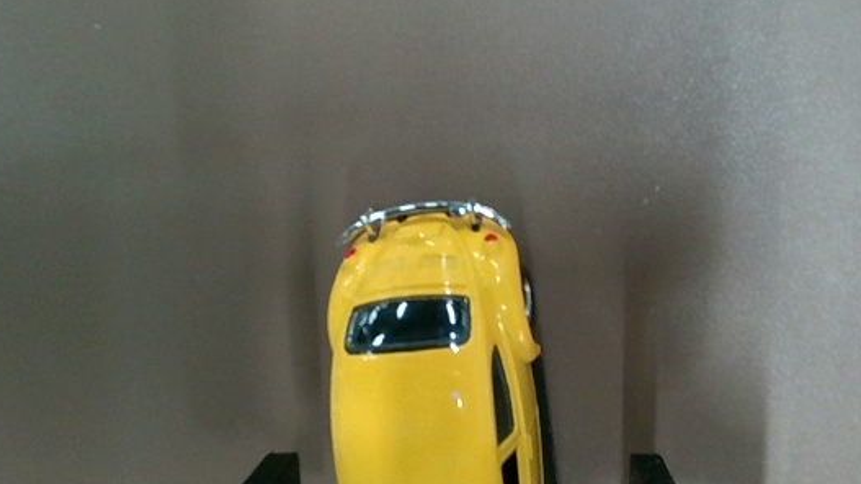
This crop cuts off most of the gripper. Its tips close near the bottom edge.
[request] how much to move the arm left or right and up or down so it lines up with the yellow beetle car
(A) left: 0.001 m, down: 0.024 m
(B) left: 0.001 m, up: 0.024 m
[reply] B
